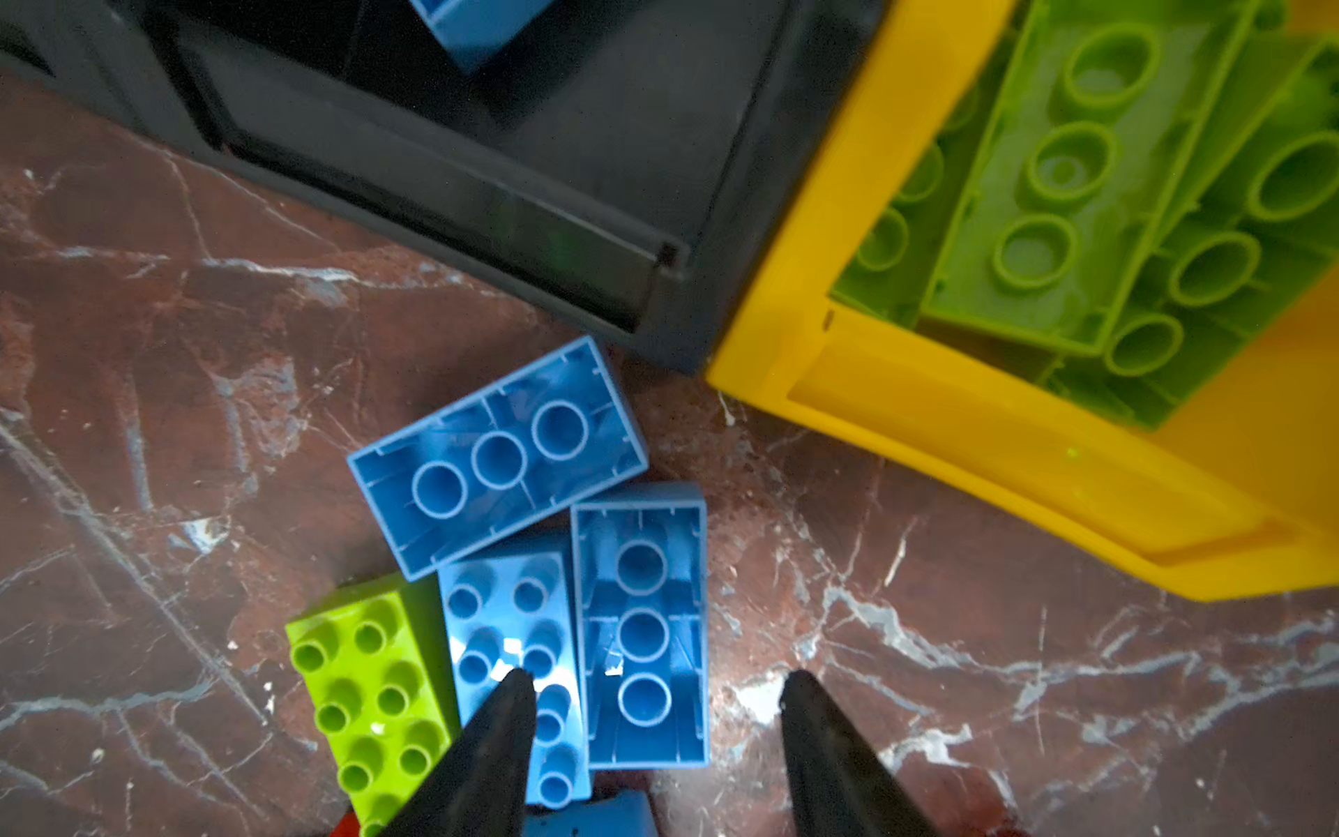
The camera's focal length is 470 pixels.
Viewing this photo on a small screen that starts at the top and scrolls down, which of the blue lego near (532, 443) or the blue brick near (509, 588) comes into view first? The blue lego
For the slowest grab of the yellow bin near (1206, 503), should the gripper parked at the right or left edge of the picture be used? Left
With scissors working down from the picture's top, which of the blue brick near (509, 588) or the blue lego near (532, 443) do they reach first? The blue lego
